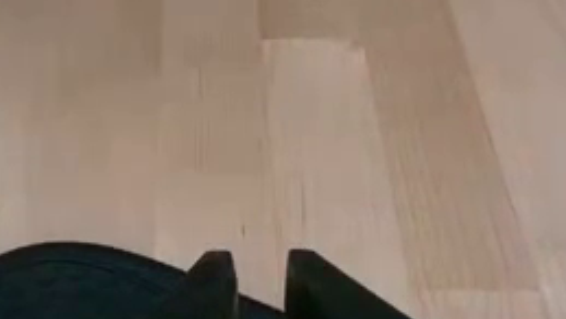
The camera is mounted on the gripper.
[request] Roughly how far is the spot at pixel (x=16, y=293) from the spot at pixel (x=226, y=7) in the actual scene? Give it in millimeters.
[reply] 178 millimeters.
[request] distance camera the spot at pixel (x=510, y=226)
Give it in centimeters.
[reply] 28.7 centimeters.
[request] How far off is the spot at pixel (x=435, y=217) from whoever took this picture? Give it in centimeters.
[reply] 28.6 centimeters.
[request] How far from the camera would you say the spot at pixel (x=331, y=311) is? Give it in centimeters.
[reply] 8.4 centimeters.
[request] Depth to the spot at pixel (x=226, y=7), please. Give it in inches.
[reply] 13.7 inches.
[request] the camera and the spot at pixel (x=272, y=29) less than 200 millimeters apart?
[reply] No.
